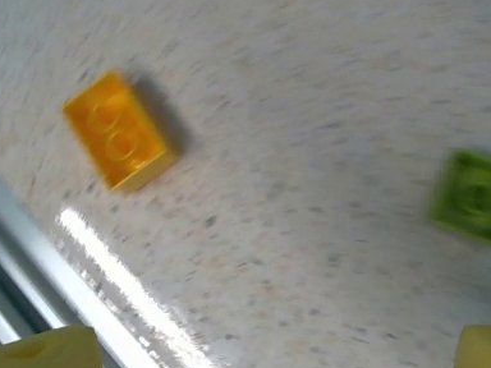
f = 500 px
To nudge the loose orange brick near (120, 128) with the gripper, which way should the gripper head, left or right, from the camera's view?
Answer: Left.
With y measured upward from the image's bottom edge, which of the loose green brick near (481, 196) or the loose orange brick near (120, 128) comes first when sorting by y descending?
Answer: The loose orange brick.
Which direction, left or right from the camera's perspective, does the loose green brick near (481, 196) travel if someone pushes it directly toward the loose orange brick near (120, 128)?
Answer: Left.
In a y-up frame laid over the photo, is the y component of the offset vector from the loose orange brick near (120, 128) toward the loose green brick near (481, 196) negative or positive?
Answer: Negative.
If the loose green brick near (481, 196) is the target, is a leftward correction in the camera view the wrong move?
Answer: Yes.
